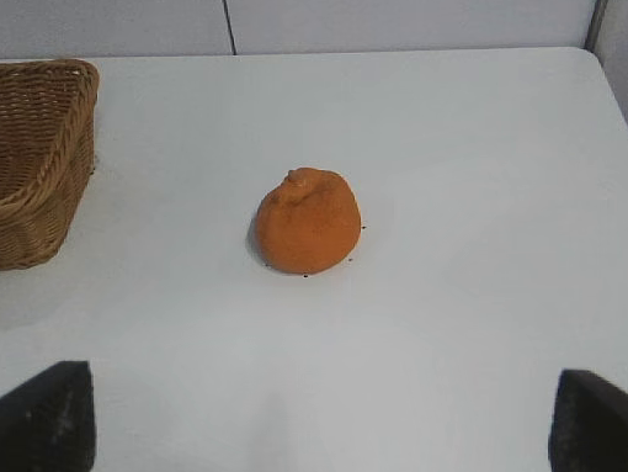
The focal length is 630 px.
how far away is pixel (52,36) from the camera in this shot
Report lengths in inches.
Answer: 28.5 in
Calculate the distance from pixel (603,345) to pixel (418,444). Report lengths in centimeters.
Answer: 14.9 cm
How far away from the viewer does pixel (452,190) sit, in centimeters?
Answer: 54.2 cm
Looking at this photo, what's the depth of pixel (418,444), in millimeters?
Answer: 373 mm
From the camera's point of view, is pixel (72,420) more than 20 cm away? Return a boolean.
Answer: false
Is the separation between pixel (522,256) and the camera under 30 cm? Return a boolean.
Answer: false
